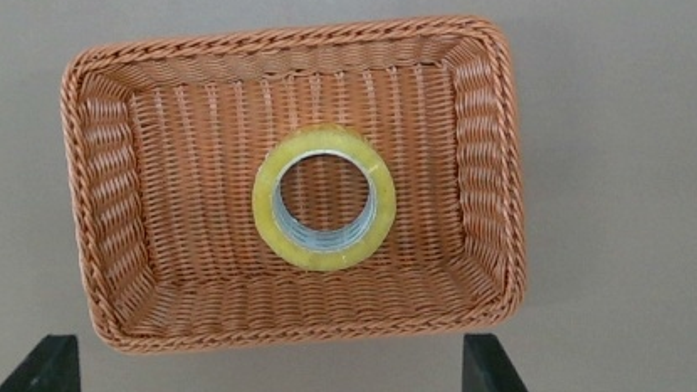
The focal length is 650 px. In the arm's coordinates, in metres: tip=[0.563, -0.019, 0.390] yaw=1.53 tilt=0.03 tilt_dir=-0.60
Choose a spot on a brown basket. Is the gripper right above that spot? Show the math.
Brown basket: at (172, 121)
Going straight down, the gripper lands at: (308, 132)
Error right in the picture: about -0.117 m
Error up in the picture: about 0.004 m
Picture right, in the arm's axes = (cos(yaw), sin(yaw)) = (cos(1.53), sin(1.53)) = (0.041, 0.999)
Picture up, in the arm's axes = (-sin(yaw), cos(yaw)) = (-0.999, 0.041)
Move = error right * picture right + error up * picture up = -0.117 * (0.041, 0.999) + 0.004 * (-0.999, 0.041) = (-0.009, -0.117) m
Target = tip + move = (0.563, -0.019) + (-0.009, -0.117) = (0.554, -0.136) m
Length of the move = sqrt((-0.009)^2 + (-0.117)^2) = 0.117 m
Lined up (within 0.02 m)? 0.117 >= 0.02, so no
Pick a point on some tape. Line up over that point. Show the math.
Tape: at (321, 251)
Going straight down, the gripper lands at: (308, 132)
Error right in the picture: about 0.009 m
Error up in the picture: about -0.094 m
Picture right, in the arm's axes = (cos(yaw), sin(yaw)) = (cos(1.53), sin(1.53)) = (0.041, 0.999)
Picture up, in the arm's axes = (-sin(yaw), cos(yaw)) = (-0.999, 0.041)
Move = error right * picture right + error up * picture up = 0.009 * (0.041, 0.999) + (-0.094) * (-0.999, 0.041) = (0.094, 0.005) m
Target = tip + move = (0.563, -0.019) + (0.094, 0.005) = (0.657, -0.014) m
Length of the move = sqrt(0.094^2 + 0.005^2) = 0.094 m
Lined up before the move (within 0.02 m)? 0.094 >= 0.02, so no
